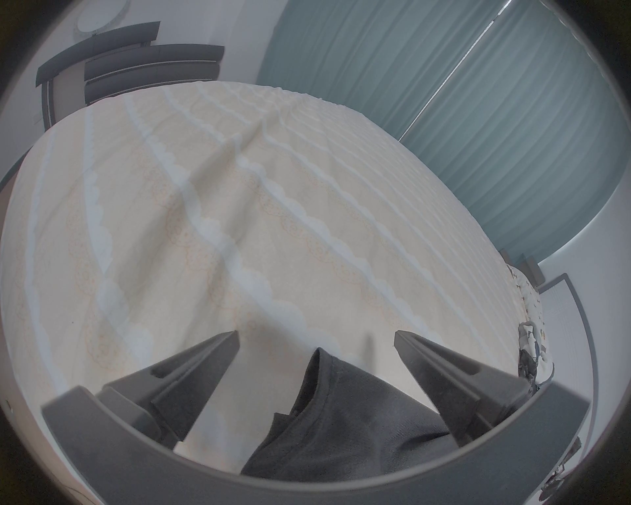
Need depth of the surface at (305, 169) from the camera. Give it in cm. 20.0
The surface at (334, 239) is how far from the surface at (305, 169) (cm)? 10.6
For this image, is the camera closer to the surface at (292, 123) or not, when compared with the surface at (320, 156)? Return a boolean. False
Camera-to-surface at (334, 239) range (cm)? 15.7
